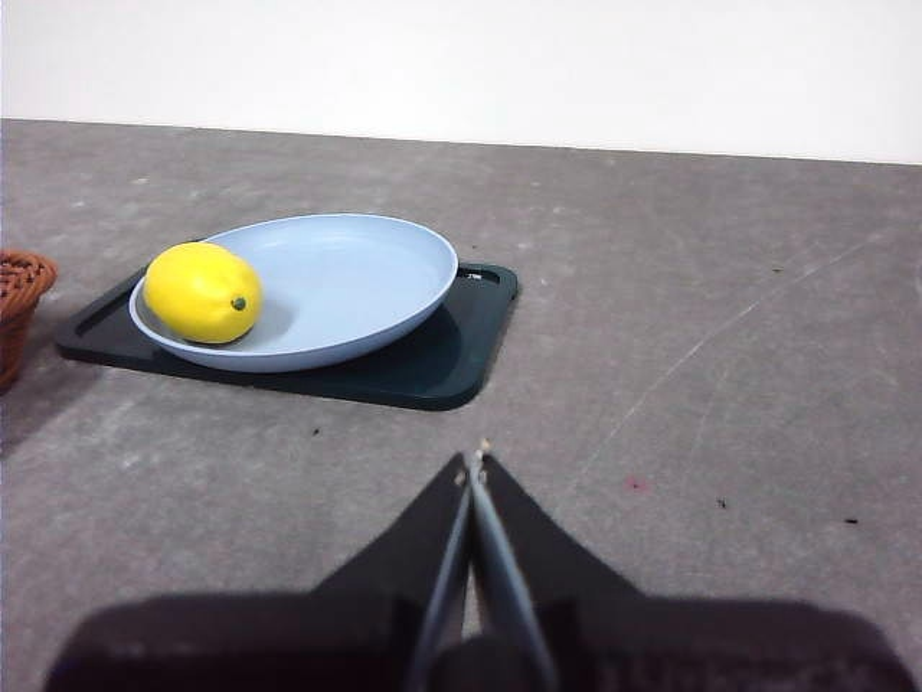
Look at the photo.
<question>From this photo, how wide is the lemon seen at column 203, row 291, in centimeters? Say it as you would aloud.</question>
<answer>seven centimetres</answer>
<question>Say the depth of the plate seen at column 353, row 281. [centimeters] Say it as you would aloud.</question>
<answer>forty-five centimetres</answer>
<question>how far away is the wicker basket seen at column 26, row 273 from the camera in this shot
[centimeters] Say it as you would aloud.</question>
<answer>thirty-four centimetres</answer>
